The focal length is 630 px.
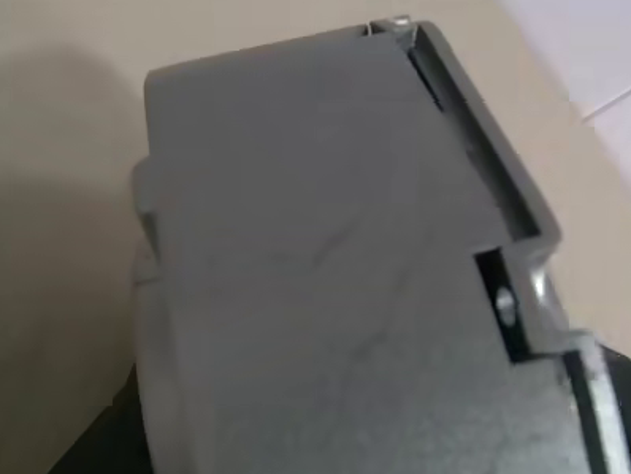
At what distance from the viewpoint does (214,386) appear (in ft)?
0.195

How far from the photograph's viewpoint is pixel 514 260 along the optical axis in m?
0.064

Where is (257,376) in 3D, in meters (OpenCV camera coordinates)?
(-0.006, 0.013, 0.060)

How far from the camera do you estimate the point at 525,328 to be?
0.062m

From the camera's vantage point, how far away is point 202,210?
68 millimetres

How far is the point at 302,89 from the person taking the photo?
7.7cm

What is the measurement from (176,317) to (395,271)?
0.022 m

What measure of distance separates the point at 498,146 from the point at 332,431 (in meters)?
0.036

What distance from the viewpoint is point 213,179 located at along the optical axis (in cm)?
7.0

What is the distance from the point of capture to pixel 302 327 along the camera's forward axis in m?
0.061

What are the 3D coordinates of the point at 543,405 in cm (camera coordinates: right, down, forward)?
(2.2, 1.6, 5.9)

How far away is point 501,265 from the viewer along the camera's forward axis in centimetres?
6.4

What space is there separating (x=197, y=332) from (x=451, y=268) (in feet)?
0.086

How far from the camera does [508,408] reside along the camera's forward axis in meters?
0.059

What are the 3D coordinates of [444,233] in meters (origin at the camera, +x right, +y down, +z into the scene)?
(0.013, 0.000, 0.065)

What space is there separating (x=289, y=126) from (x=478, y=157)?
0.071 ft
